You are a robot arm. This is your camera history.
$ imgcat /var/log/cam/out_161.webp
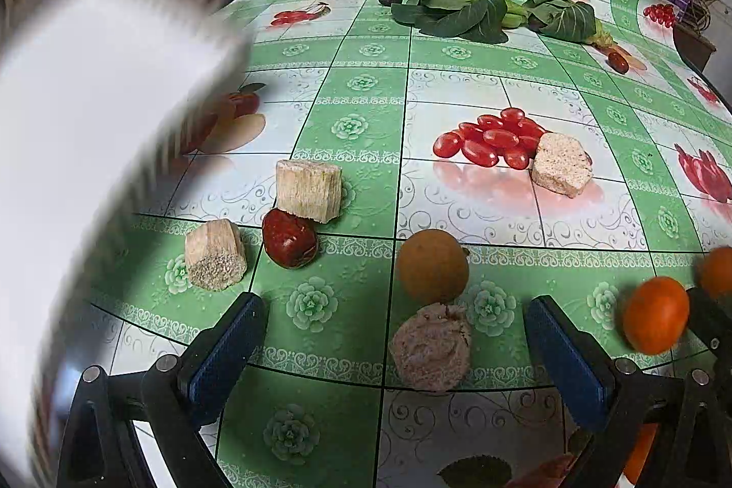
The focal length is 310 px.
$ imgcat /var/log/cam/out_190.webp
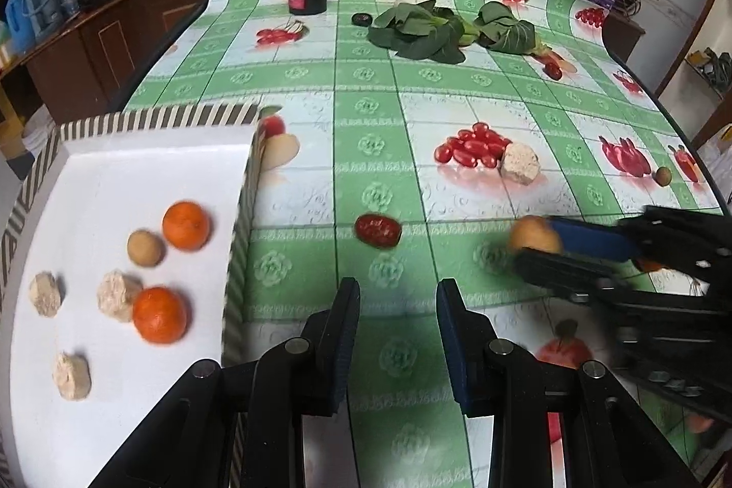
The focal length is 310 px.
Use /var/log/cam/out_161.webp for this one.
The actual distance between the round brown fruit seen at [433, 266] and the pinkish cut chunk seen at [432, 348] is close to 27 millimeters.
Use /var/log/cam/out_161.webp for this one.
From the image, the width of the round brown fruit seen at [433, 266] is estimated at 25 millimeters.
